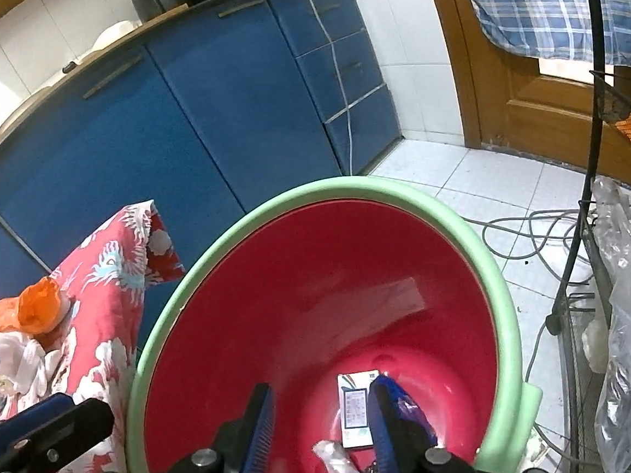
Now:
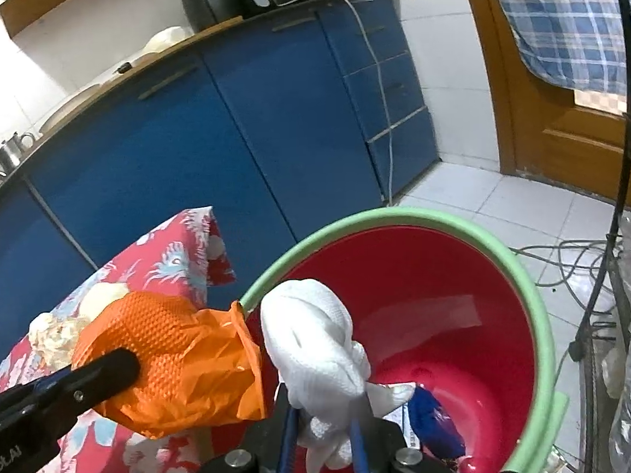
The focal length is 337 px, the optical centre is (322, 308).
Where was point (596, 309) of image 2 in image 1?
[572, 280]
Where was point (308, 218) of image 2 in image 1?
hidden
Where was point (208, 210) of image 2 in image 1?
[150, 204]
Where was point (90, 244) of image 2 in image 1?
[45, 251]
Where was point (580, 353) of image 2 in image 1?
[558, 326]
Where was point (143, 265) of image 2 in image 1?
[83, 269]
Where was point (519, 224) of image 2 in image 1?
[486, 197]
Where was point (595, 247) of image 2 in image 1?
[567, 217]
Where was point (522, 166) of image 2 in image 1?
[487, 139]
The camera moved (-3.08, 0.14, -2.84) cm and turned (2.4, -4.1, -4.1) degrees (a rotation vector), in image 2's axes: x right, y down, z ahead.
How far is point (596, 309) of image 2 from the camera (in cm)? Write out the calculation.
Same point in image 1: (572, 280)
Lens distortion: too large to triangulate
Depth ≈ 62.6 cm
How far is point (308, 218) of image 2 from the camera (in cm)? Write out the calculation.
Same point in image 1: hidden, so can't triangulate
Depth ≈ 97.5 cm
